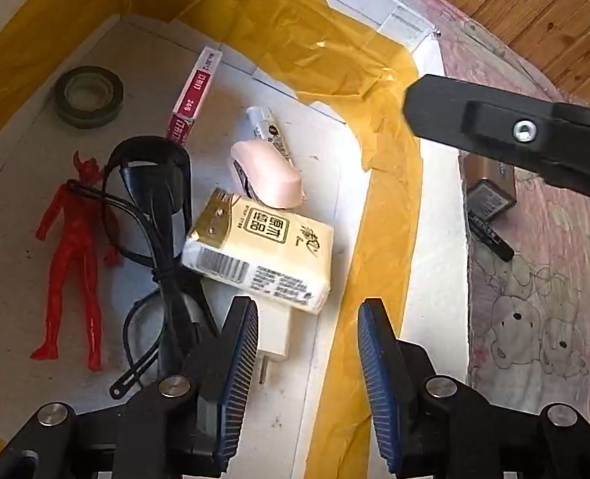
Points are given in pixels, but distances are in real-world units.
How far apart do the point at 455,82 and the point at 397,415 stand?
8.5cm

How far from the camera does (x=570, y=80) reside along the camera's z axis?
623 millimetres

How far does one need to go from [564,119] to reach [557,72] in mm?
751

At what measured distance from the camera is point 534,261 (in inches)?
15.25

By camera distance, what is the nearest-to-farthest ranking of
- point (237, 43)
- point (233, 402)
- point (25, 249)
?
point (233, 402) → point (25, 249) → point (237, 43)

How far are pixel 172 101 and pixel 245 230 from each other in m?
0.13

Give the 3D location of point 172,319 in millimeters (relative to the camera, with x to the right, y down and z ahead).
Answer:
(-59, 39, 190)

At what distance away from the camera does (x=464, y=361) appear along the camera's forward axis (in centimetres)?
12.9

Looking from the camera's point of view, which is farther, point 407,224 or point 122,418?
point 407,224

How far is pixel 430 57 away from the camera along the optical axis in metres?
0.23

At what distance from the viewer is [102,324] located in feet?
0.64

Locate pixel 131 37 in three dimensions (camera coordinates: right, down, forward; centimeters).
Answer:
(-12.8, -15.3, 27.1)

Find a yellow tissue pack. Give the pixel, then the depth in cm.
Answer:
[260,251], 20.1 cm

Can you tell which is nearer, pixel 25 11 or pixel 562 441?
pixel 562 441

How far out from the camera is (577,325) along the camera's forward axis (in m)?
0.38

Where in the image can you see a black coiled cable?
(162, 224)

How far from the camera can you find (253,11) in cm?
25.9

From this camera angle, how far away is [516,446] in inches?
2.51

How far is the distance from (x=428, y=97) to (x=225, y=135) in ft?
0.65
